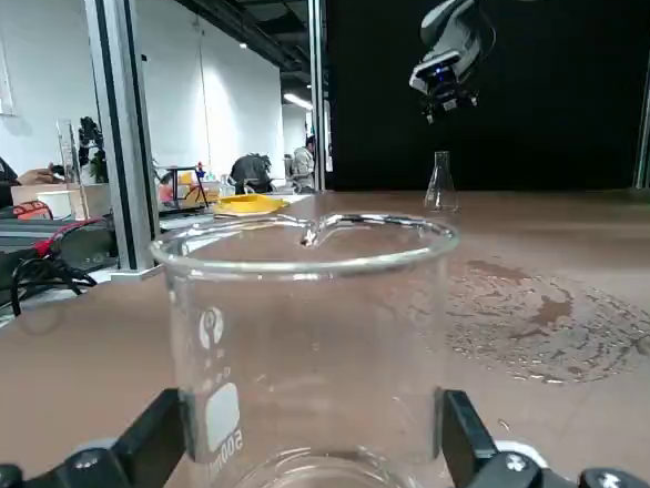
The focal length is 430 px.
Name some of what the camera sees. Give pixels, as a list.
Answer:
- beaker [305,351]

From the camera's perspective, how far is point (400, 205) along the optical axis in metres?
1.186

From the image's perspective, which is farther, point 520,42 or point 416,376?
point 520,42

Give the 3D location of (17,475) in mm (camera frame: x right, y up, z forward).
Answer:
(-68, -51, 96)

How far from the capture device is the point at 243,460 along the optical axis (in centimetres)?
14.2

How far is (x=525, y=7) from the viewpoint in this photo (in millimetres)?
1455

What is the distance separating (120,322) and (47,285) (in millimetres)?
170

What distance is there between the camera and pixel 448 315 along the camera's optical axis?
1.262ft

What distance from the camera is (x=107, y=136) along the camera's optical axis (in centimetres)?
50.4

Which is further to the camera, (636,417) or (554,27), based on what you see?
(554,27)

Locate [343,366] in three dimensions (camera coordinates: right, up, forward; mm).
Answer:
(6, -40, 140)

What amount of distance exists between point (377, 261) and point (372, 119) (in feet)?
5.185

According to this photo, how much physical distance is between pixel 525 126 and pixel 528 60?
22.5 centimetres

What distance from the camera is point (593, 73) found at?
1.459 meters

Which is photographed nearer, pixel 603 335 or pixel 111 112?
pixel 603 335

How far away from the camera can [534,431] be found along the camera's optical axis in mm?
218

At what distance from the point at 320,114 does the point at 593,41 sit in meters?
0.978

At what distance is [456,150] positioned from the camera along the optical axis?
5.255 ft
